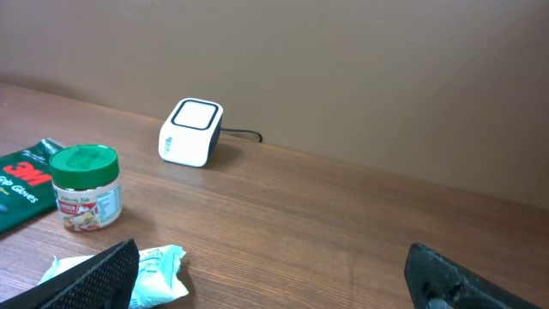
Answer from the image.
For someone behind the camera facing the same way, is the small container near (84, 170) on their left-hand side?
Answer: yes
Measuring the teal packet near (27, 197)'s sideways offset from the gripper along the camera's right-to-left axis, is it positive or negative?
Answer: positive
